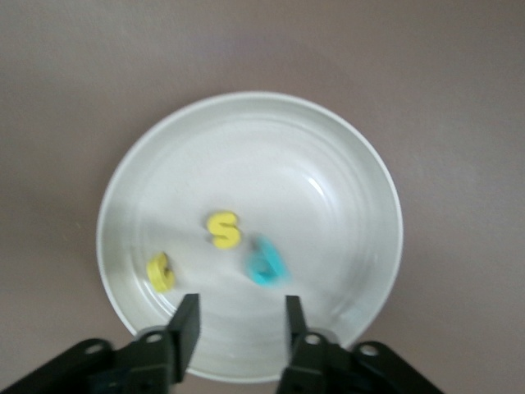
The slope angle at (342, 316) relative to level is 23 deg.
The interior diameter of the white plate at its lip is 0.190 m.
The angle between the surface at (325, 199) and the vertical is 82 deg.
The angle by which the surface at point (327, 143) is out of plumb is 60 deg.
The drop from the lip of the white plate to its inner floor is 0.020 m.
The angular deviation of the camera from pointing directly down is 13 deg.
